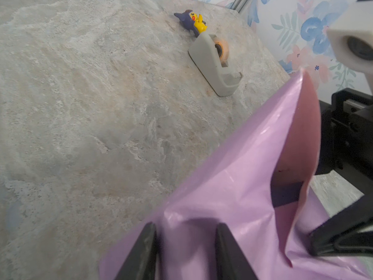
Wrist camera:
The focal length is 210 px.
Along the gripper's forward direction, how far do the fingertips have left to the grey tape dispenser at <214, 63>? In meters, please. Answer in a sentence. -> Ignoring sideways offset, the grey tape dispenser at <214, 63> is ahead of the fingertips along the gripper's axis by 0.326 meters.
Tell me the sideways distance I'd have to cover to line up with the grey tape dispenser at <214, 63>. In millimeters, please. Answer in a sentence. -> The lateral offset of the grey tape dispenser at <214, 63> from the gripper fingertips is 53 millimeters to the right.
